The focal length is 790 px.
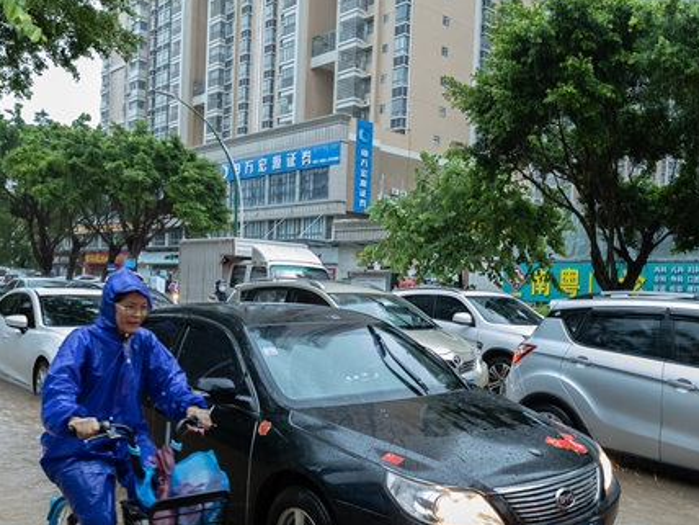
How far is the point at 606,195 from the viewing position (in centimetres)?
1659

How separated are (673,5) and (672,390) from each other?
9220mm

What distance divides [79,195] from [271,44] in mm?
32185

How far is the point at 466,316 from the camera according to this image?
11.0 metres

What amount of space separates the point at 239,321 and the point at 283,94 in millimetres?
57033

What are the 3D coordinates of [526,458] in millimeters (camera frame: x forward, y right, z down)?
(3821, 891, 984)

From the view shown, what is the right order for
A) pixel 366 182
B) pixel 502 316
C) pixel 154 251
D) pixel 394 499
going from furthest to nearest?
pixel 154 251 > pixel 366 182 > pixel 502 316 > pixel 394 499

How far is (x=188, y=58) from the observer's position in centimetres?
7497

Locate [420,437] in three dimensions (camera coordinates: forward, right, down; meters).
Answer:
(3.96, 0.37, 0.89)

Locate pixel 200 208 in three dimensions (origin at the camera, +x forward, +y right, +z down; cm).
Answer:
(3338, -593, -211)

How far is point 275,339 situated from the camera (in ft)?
15.9

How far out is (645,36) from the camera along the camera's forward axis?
13.8 metres

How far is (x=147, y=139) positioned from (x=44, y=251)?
8402mm

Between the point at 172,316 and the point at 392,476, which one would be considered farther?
the point at 172,316

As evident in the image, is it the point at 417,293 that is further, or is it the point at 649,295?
the point at 417,293

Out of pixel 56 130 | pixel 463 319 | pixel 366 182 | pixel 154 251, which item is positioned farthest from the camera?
pixel 154 251

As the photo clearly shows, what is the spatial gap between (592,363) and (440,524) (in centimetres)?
334

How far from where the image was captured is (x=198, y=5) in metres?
74.3

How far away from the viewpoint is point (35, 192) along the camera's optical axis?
32.8 meters

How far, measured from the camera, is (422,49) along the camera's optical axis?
2083 inches

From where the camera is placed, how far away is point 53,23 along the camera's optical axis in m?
12.2

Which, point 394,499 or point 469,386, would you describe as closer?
point 394,499

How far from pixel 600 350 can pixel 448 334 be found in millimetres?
4640
